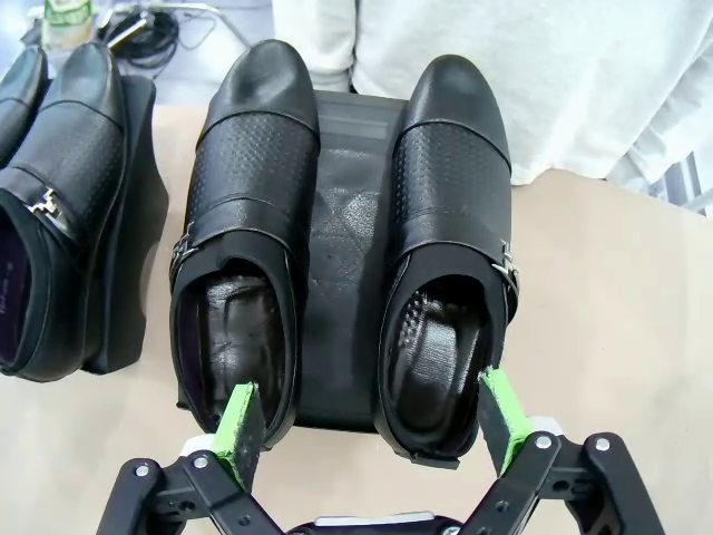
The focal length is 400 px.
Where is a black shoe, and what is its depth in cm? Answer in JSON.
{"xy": [241, 255], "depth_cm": 18.7}
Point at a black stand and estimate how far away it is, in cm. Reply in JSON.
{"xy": [137, 225], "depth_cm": 30.5}
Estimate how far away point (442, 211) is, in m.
0.206
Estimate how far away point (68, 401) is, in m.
0.321
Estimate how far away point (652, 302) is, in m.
0.393
